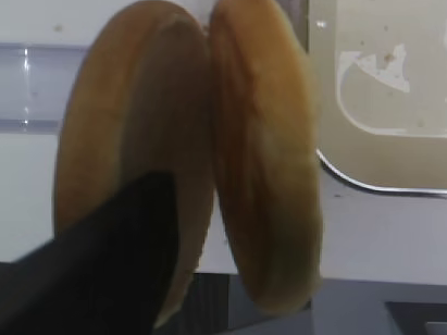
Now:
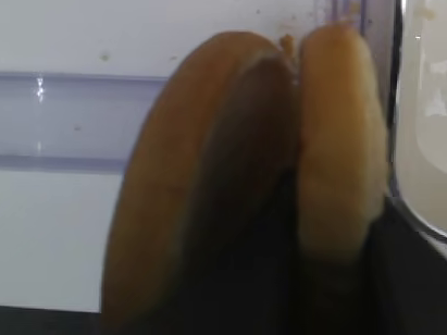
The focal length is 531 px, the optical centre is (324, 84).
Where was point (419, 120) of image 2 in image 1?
[338, 83]
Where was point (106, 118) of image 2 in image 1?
[61, 83]
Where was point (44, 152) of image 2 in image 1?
[7, 115]
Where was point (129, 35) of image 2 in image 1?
[80, 8]
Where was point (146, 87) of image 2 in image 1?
hidden
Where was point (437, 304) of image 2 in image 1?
on the gripper
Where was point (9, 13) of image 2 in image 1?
out of view
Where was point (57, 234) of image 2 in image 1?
[21, 190]
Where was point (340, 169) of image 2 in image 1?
moved
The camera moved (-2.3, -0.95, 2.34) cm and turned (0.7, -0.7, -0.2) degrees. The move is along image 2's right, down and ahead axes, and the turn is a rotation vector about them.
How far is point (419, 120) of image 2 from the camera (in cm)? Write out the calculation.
Same point in image 1: (338, 83)
Lens distortion: small
Corrected for the turn = (338, 83) rotated by (-0.7, 0.7, 0.2) degrees = (344, 90)
Disparity in x = 344 - 419 = -75 px
Pixels from centre = 344 - 324 = 20 px
Depth = (focal length * move right - pixels from centre * move ahead) / disparity = (531 * (-2.3) - 20 * 2.34) / (-75) = (-1221.3 - 46.8) / (-75) = -1268.1 / (-75) = 16.9 cm
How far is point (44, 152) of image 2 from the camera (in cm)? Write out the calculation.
Same point in image 1: (7, 115)
Lens distortion: small
Corrected for the turn = (7, 115) rotated by (-0.7, 0.7, 0.2) degrees = (15, 120)
Disparity in y = 120 - 152 = -32 px
Pixels from centre = 120 - 84 = 36 px
Depth = (focal length * move down - pixels from centre * move ahead) / disparity = (531 * (-0.95) - 36 * 2.34) / (-32) = (-504.45 - 84.24) / (-32) = -588.69 / (-32) = 18.4 cm
